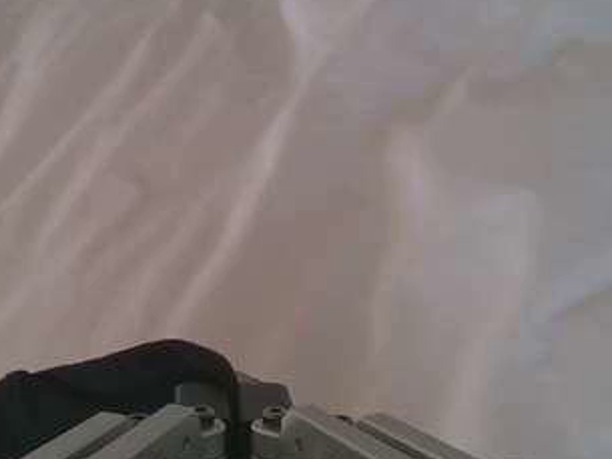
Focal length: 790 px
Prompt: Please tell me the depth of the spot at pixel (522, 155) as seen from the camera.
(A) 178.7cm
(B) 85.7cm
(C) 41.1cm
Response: (C)

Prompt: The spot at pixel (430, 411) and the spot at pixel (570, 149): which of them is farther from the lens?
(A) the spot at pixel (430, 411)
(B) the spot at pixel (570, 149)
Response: (B)

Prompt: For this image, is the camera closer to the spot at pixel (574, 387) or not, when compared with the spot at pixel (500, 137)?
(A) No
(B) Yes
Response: (B)

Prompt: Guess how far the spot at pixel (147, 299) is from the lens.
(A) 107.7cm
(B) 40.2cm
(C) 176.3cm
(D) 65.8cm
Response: (B)

